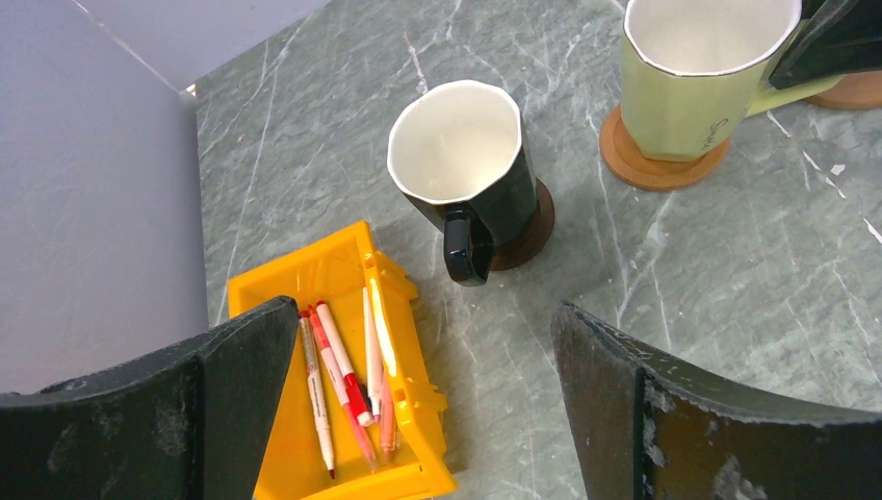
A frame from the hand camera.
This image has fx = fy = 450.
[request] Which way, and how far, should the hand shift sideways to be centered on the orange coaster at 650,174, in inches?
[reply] 6.3 in to the right
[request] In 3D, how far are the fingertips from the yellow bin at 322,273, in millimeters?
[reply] 212 mm
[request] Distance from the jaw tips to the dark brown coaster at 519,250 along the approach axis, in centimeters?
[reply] 13.9 cm
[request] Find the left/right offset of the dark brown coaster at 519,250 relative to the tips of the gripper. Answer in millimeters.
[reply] 66 mm to the right
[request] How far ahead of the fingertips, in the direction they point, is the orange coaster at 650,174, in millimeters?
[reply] 175 mm
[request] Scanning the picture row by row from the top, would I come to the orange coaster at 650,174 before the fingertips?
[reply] yes
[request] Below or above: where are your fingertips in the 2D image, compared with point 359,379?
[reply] above
